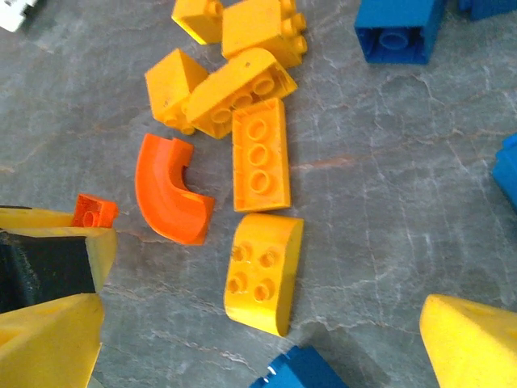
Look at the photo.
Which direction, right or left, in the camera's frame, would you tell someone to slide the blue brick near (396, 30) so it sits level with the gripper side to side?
left
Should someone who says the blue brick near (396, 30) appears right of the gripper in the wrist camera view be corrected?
no
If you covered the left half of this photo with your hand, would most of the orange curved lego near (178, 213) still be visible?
no
